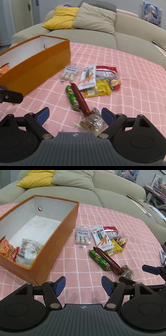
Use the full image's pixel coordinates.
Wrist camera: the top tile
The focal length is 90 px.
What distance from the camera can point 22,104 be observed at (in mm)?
249

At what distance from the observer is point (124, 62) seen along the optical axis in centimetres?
45.5

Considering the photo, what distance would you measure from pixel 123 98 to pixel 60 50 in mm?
274

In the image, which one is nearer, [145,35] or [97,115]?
[97,115]

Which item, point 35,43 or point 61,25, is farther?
point 61,25

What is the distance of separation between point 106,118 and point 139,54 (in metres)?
0.632

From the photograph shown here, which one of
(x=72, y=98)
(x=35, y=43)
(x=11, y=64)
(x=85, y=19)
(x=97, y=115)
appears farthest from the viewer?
(x=85, y=19)

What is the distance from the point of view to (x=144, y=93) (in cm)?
30.5

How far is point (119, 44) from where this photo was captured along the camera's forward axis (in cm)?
65.8

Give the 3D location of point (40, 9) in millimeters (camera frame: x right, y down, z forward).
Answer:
(-712, -1308, 1157)

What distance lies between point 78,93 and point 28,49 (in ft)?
1.172

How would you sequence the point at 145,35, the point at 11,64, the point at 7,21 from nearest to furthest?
the point at 11,64 < the point at 145,35 < the point at 7,21

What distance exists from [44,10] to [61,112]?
172.2 centimetres

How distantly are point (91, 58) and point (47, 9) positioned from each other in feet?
4.779

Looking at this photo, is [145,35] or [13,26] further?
[13,26]

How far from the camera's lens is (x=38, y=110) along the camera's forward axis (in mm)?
242

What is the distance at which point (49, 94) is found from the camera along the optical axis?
28.7 cm

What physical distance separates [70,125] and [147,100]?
0.920 feet

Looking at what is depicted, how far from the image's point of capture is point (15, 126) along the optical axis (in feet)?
0.188

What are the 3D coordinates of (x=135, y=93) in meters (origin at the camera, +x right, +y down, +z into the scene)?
(0.191, 0.036, 0.304)

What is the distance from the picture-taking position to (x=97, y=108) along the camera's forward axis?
0.859 ft

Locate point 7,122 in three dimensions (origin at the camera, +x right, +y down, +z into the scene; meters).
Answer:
(-0.071, 0.037, 0.062)

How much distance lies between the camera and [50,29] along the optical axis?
924 millimetres
